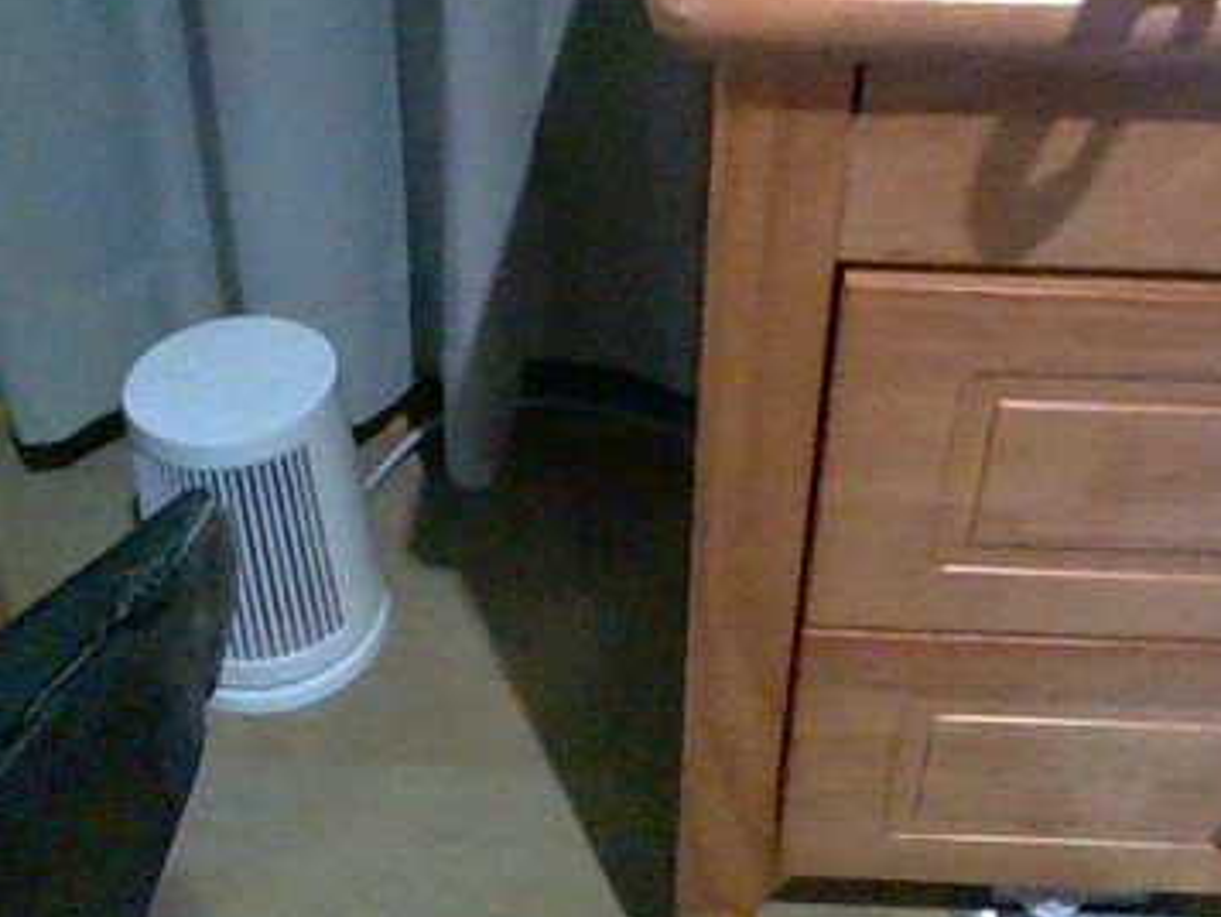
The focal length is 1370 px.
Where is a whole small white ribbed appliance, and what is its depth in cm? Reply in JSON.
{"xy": [261, 514], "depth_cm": 71.7}
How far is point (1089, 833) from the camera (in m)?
0.527
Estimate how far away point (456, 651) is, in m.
0.804
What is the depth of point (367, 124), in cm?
79.1
